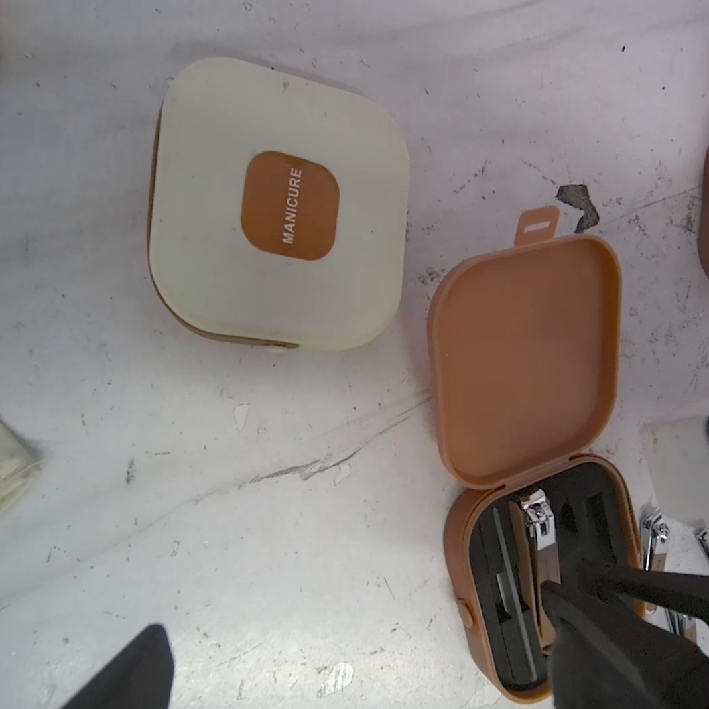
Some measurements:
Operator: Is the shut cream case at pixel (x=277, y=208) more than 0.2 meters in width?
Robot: No
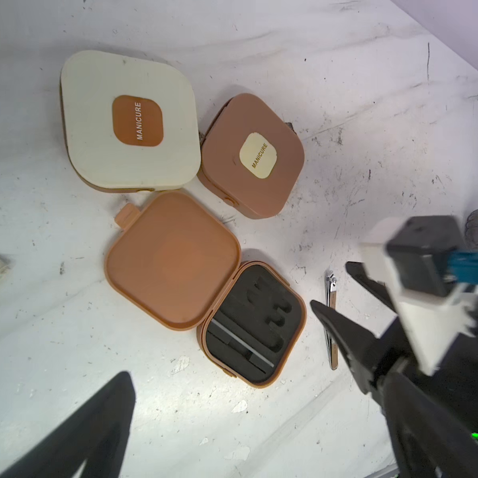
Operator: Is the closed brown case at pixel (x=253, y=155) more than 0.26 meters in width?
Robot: No
